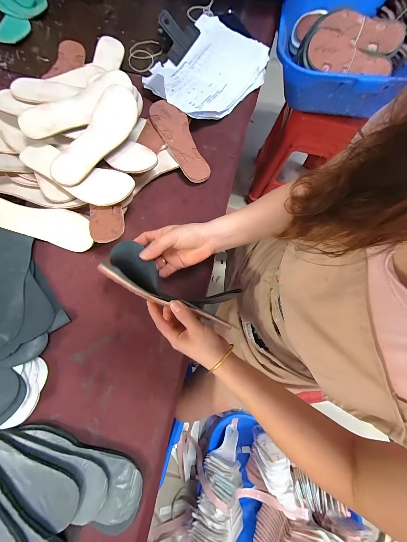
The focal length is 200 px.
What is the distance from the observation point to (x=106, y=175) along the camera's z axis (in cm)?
38.8

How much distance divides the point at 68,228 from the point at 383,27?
0.98 metres

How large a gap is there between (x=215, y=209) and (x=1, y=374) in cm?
49.3

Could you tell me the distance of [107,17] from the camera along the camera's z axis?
0.58 m

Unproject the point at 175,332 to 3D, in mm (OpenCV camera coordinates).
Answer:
(-44, 97, 314)

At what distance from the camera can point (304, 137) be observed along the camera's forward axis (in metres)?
0.77

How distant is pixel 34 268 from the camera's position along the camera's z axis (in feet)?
1.30

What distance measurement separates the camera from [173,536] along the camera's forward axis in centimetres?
82.6

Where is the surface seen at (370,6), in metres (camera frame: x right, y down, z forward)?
(0.618, -0.981, 0.742)

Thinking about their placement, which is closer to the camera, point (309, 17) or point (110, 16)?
point (110, 16)

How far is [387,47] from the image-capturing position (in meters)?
0.58

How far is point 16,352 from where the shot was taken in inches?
13.21

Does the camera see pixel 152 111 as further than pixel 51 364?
Yes

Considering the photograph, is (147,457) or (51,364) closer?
(147,457)

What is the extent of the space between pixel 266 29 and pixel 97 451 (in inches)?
46.59

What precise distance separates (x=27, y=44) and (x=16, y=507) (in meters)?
1.00

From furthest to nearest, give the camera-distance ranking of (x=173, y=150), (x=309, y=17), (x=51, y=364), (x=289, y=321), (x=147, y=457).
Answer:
(x=309, y=17) > (x=173, y=150) > (x=51, y=364) > (x=147, y=457) > (x=289, y=321)

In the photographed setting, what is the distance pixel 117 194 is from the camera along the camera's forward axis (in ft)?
1.20

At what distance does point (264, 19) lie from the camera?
621 millimetres

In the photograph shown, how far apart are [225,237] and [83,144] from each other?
1.130ft

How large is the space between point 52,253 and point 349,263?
50.4cm

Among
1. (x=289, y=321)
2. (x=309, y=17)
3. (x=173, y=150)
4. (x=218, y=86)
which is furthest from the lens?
(x=309, y=17)

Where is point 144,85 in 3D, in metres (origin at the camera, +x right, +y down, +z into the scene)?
(-0.148, -0.463, 0.500)
